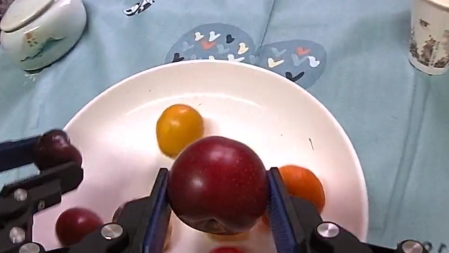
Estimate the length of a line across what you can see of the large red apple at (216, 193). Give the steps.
Actual span ≈ 3.8 cm
Opposite edges: (208, 232), (229, 138)
Span in the image = √((229 − 208)² + (232 − 138)²) = 96 px
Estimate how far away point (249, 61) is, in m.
0.288
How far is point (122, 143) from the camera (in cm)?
24.5
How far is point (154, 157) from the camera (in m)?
0.234
